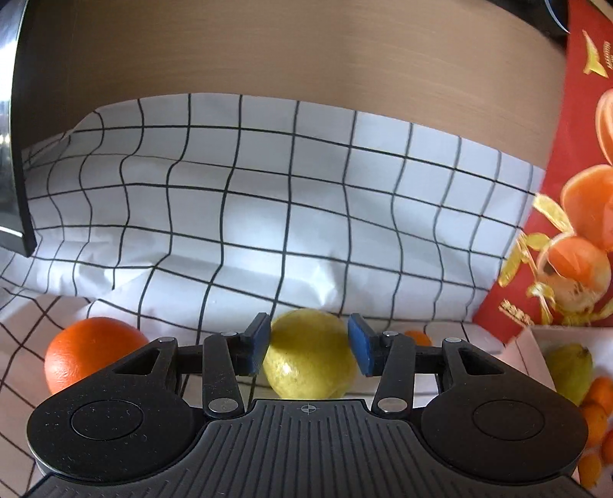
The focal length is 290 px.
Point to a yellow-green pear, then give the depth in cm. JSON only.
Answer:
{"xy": [311, 354], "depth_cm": 15.0}

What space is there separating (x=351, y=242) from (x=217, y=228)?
0.328 feet

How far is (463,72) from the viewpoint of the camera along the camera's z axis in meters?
0.18

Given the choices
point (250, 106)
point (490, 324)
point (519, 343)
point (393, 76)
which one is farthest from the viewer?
point (490, 324)

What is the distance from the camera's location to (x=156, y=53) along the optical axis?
0.18 metres

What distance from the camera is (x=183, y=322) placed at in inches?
7.44

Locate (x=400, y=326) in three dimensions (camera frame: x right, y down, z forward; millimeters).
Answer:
(76, 62, 223)

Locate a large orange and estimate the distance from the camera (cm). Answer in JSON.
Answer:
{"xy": [90, 351], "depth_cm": 11.3}

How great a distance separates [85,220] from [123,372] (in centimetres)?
22.0

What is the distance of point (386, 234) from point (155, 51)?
0.855ft

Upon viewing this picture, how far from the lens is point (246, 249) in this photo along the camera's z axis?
202mm

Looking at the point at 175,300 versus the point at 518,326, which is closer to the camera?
the point at 175,300

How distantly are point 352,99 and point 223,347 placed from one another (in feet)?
0.67

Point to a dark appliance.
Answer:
[12,153]

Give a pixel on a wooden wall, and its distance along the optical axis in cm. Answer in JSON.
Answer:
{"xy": [287, 50], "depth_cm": 18.5}

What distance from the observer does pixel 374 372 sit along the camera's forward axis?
0.10 metres

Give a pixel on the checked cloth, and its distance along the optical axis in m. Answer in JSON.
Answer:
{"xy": [268, 199], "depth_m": 0.206}

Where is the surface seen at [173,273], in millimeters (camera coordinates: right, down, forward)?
(-99, 16, 195)

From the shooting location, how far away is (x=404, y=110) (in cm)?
20.5

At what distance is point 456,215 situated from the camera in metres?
0.25

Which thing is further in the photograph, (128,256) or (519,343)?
(128,256)

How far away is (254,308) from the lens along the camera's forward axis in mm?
193
